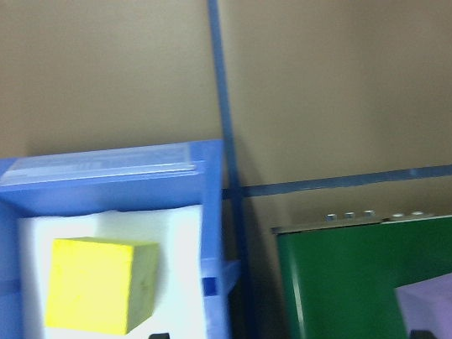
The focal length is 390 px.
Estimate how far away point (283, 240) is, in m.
0.289
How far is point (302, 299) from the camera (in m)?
0.284
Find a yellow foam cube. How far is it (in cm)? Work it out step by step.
Location: (102, 279)
Opposite edges: (49, 280), (154, 290)
Span in the image = sqrt((154 - 49)^2 + (290 - 280)^2) = 105 px
Physical span: about 7.8 cm
Distance = focal length * physical span / span in the image = 390 * 7.8 / 105 = 29.0 cm
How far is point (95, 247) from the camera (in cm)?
26.9
